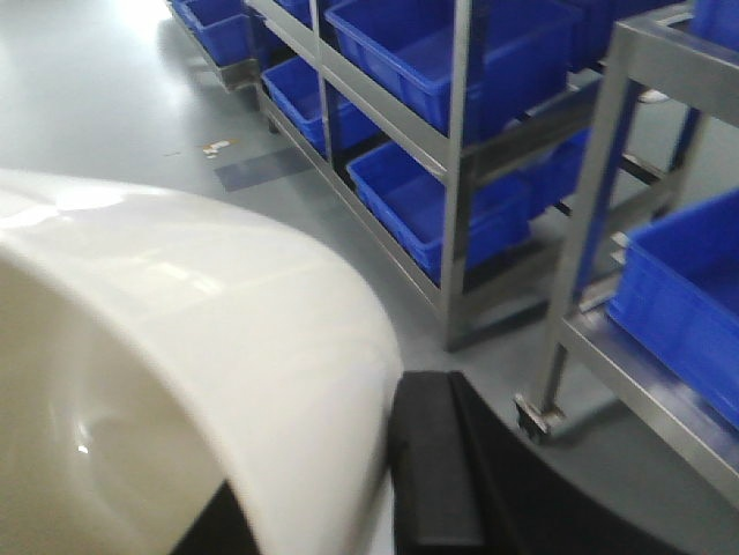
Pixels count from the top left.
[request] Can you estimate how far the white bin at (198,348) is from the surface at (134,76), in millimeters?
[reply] Roughly 2924 millimeters.
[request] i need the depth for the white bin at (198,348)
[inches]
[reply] Roughly 3.0 inches from the viewpoint.
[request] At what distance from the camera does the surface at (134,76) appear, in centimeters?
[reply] Somewhere near 266.6 centimeters.
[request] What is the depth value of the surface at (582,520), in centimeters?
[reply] It's 6.9 centimeters away.
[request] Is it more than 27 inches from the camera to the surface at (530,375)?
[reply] Yep
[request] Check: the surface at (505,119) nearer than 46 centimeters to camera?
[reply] Nope
